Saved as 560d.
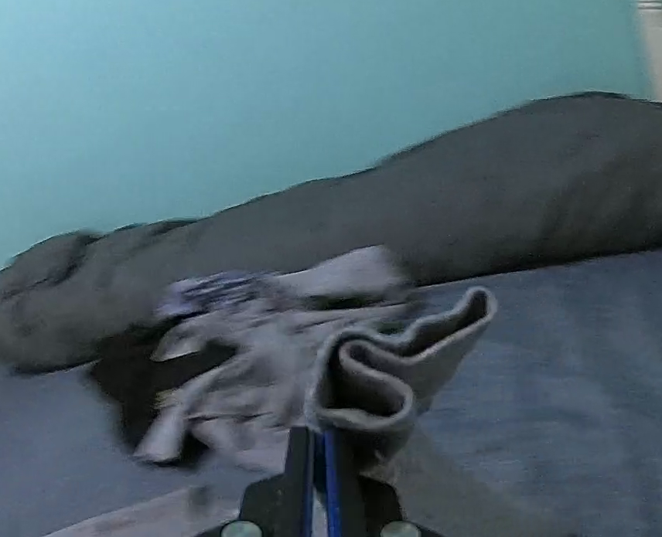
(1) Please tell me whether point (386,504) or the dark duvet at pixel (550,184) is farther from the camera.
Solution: The dark duvet at pixel (550,184) lies farther out.
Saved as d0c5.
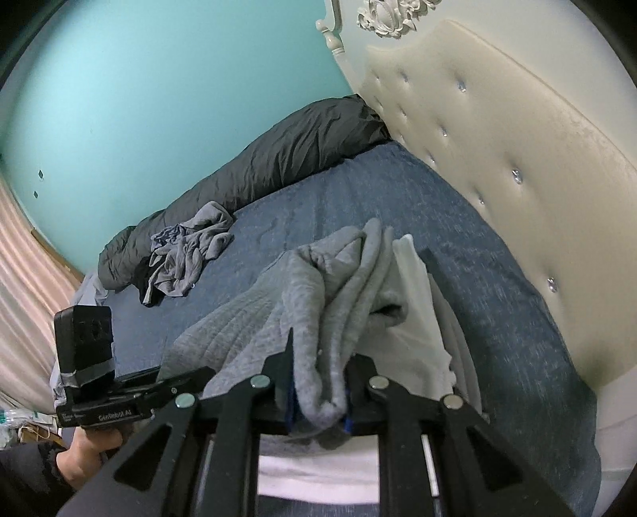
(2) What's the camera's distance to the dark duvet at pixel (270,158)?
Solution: Close to 79 cm.
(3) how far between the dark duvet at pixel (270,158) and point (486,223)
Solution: Just about 71 cm.
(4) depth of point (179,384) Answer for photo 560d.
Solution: Maybe 69 cm.
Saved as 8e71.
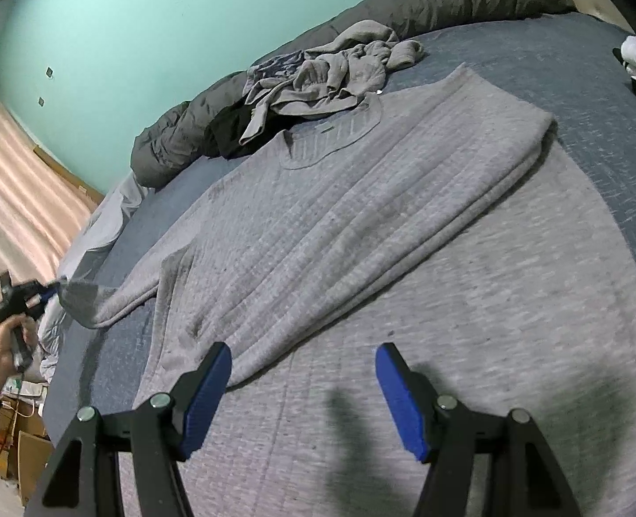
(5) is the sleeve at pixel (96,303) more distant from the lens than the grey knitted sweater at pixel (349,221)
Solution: yes
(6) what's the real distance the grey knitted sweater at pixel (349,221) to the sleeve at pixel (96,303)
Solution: 53 cm
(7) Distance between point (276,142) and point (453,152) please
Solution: About 30 cm, straight-line.
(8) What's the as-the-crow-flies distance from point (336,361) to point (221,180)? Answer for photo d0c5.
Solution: Approximately 99 cm.
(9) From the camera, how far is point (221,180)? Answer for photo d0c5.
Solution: About 89 cm.
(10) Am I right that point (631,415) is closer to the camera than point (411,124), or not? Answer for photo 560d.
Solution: yes
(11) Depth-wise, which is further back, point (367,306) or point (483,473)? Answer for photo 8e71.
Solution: I think point (367,306).
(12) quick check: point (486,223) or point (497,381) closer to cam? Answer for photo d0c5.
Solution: Point (497,381) is closer to the camera.
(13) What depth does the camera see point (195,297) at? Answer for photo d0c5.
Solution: Around 68 cm.
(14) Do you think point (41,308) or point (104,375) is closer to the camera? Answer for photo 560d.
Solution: That would be point (104,375).
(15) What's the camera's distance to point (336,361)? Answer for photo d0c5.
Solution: 9 cm or so.
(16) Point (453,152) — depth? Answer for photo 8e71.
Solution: It's 20 cm away.
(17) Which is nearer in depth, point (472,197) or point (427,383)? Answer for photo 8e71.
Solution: Going with point (427,383).
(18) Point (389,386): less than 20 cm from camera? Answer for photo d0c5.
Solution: yes
